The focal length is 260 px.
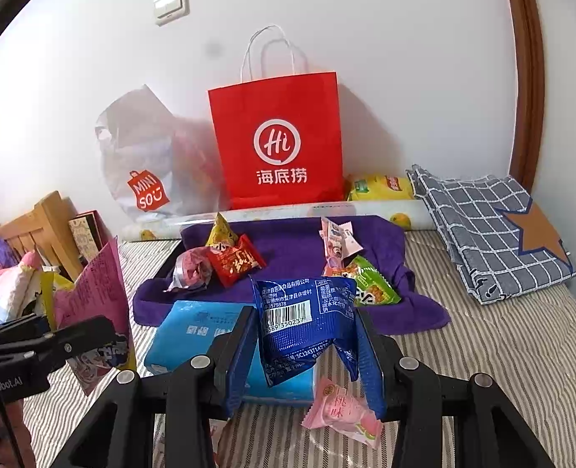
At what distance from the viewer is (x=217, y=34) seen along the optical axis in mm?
407

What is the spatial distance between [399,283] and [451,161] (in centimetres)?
40.6

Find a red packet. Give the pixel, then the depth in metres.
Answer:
[236, 261], 0.349 metres

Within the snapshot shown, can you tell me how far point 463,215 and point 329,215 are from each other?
0.23m

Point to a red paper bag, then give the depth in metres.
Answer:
(279, 143), 0.431 metres

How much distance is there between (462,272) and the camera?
0.29 m

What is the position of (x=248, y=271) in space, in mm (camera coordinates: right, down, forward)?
(-58, 53, 365)

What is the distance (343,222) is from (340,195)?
7.2cm

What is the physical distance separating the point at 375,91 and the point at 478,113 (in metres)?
0.25

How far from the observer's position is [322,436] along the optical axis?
161 mm

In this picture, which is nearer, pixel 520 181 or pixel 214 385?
pixel 214 385

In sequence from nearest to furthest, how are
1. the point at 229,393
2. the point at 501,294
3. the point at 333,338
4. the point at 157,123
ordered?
the point at 229,393 → the point at 333,338 → the point at 501,294 → the point at 157,123

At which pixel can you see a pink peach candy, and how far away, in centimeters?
[342,415], 15.4 centimeters

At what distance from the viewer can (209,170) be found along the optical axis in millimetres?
518

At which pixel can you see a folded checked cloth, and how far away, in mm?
[493, 231], 326 mm

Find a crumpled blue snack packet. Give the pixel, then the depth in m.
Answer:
(304,323), 0.103 m

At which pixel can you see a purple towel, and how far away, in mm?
(290, 247), 407 mm

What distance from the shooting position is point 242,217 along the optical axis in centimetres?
44.6

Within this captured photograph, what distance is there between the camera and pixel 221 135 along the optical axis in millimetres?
438

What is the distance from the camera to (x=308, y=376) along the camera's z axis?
6.52 inches

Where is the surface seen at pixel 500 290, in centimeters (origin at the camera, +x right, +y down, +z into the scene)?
(26.2, 6.6, 23.4)

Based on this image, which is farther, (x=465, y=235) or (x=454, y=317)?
(x=465, y=235)

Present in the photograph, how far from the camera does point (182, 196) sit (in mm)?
477
